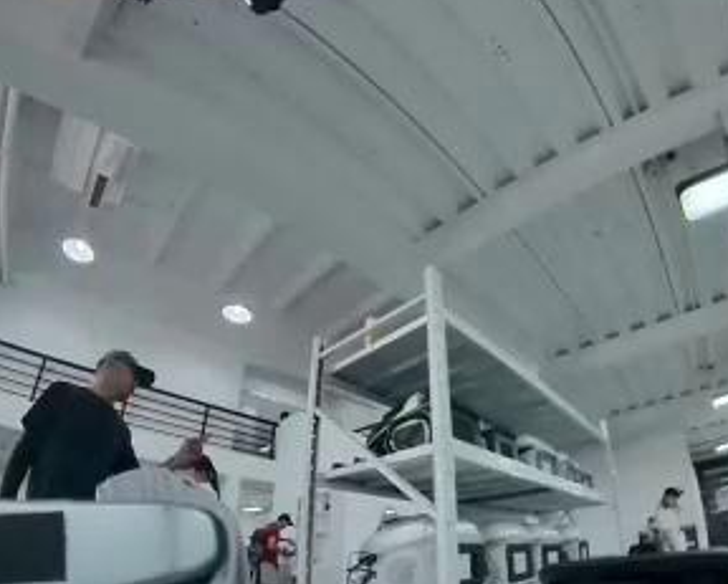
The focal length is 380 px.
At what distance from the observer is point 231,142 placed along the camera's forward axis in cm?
174.4

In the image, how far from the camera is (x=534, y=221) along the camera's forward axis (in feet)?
7.223

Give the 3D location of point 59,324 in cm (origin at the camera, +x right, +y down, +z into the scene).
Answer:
(-450.8, 21.3, 501.7)

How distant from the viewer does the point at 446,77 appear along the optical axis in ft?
5.330

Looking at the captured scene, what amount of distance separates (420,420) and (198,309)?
536.2 centimetres

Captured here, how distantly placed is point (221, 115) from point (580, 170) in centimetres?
161.8

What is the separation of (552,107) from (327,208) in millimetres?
1181

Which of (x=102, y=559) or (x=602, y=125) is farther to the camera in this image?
(x=602, y=125)

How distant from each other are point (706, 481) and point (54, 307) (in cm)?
992.5

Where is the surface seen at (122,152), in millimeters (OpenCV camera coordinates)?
(-2869, -1803, 4413)

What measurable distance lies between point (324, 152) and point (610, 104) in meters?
1.350

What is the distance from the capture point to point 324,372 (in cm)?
149.1

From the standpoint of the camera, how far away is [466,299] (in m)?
2.713

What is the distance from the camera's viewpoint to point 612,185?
6.322 ft

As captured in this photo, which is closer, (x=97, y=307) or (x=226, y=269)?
(x=226, y=269)

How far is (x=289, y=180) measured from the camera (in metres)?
1.927

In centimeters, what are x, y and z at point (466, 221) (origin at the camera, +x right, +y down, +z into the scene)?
(55.5, -40.5, 213.5)

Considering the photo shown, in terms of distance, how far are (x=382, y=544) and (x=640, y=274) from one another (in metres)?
2.563

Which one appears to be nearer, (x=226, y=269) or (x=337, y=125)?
(x=337, y=125)

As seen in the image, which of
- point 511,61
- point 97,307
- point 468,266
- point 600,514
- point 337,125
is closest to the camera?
point 511,61

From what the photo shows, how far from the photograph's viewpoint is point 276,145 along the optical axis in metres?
1.840

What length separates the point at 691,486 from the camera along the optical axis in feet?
11.655

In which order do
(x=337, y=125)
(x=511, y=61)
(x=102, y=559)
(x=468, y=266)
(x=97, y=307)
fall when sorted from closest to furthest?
(x=102, y=559), (x=511, y=61), (x=337, y=125), (x=468, y=266), (x=97, y=307)
